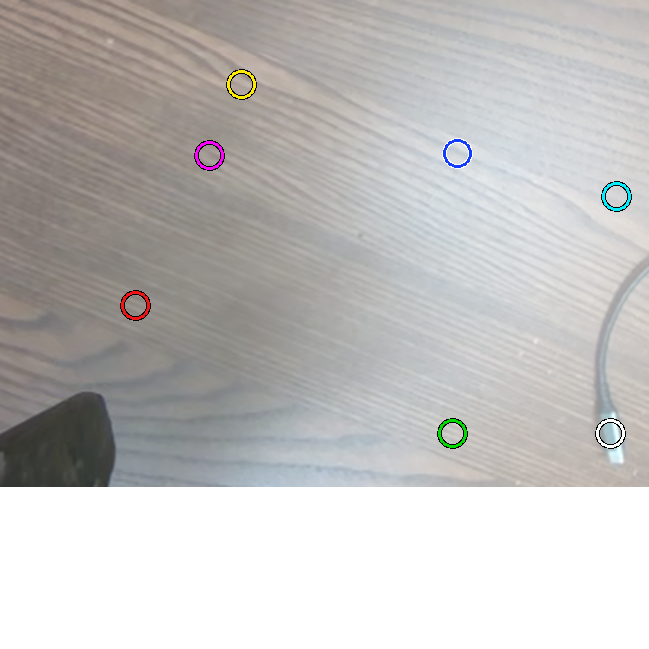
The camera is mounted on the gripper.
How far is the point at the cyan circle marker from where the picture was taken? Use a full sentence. The distance between the lens and the point at the cyan circle marker is 318 mm.
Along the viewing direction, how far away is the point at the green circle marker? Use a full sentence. The camera is separated from the point at the green circle marker by 332 mm.
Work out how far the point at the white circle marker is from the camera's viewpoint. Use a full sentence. Along the camera's viewing axis, the point at the white circle marker is 324 mm out.
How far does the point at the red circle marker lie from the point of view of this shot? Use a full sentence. The photo places the point at the red circle marker at a depth of 331 mm.
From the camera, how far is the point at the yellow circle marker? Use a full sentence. The point at the yellow circle marker has a depth from the camera of 320 mm.
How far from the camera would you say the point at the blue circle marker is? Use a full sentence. In this image, the depth of the point at the blue circle marker is roughly 319 mm.
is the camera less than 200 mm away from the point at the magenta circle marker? no
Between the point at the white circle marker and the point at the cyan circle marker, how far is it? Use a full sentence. Taking depth into account, the point at the cyan circle marker and the point at the white circle marker are 133 mm apart.
